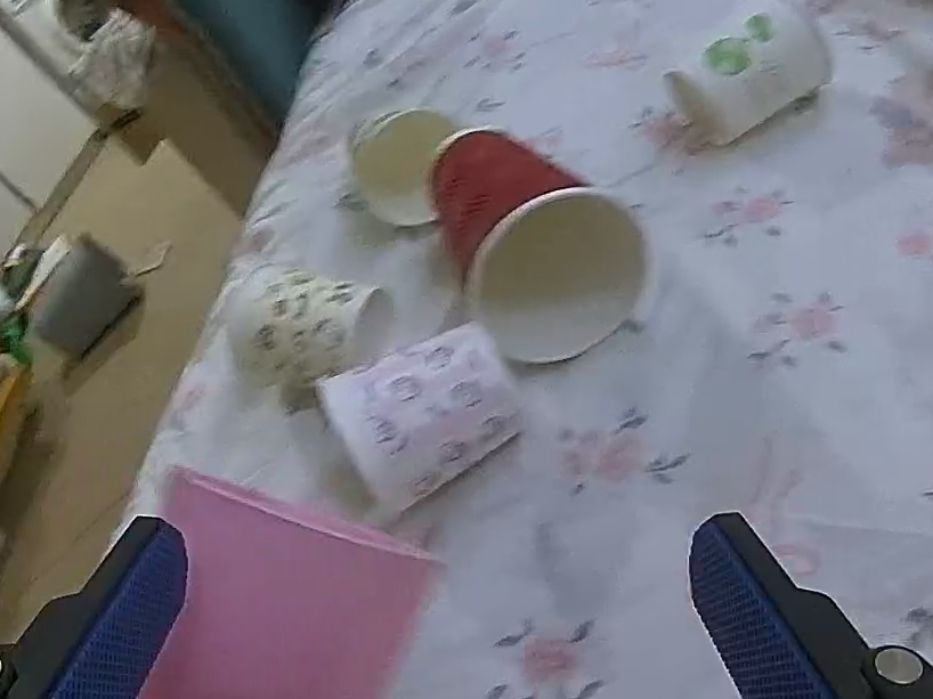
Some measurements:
If the gripper is at the image centre, which way, left or right, must it move in the image to reach the patterned cup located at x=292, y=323? -> left
Where should a robot be, right or left of the patterned cup, to push it away from the side edge of the picture it's nearest? -> left
